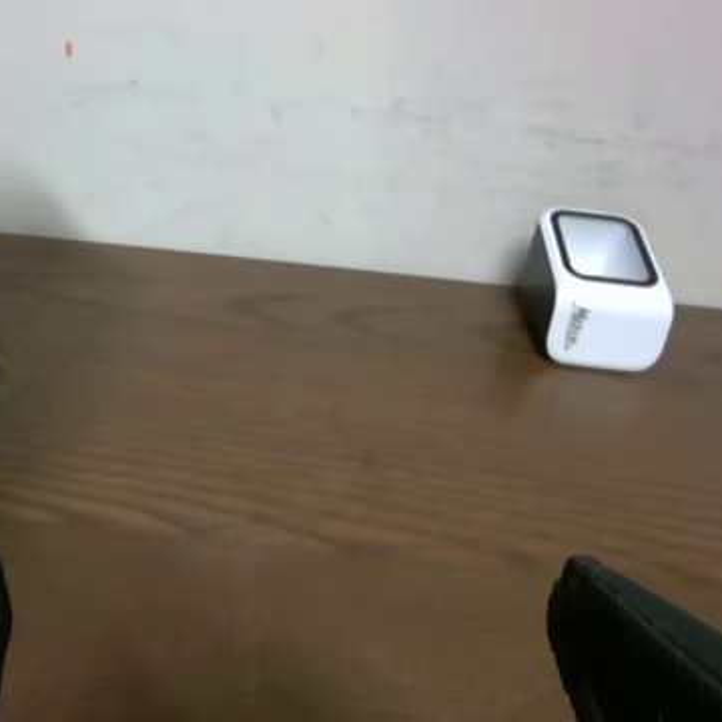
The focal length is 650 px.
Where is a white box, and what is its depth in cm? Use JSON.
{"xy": [594, 287], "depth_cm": 46.8}
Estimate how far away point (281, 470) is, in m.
0.365
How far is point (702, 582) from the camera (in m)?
0.322
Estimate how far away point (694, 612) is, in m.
0.305
